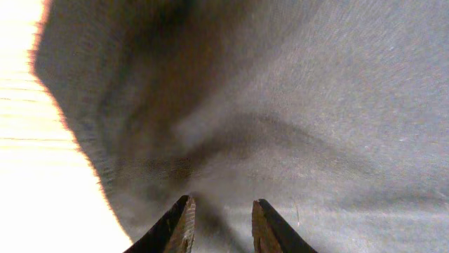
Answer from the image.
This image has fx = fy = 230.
What's the end-effector-frame vertical offset between the gripper's line and the garment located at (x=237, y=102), in cm? Number only. Count up as positive. -> 3.3
L/R offset to the garment from the tips, in cm? Number only. Positive means left. -> -0.7
Along the approach vector, what's the offset from the TCP to the garment, in cm? Number only. -> 3.6
